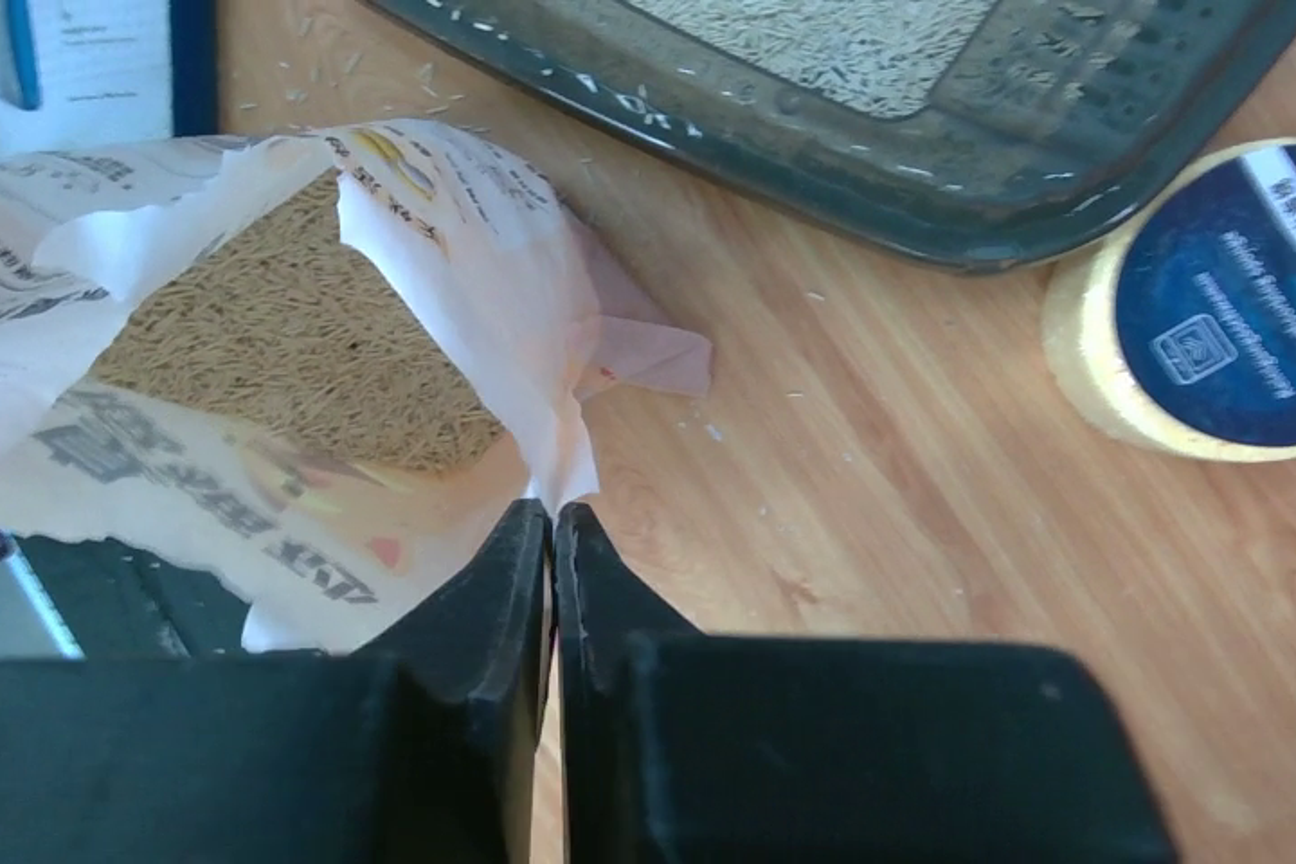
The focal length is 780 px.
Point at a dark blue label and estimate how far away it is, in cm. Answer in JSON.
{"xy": [1221, 261], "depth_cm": 24.6}
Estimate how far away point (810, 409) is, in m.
0.32
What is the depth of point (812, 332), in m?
0.31
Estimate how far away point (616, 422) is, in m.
0.33
